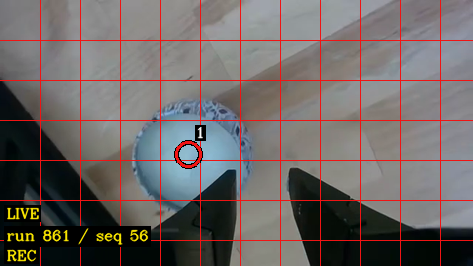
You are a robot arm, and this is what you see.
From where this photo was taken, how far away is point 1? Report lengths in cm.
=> Roughly 12.8 centimeters.
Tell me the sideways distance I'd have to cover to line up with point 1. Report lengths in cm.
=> That's 3.7 centimeters left.
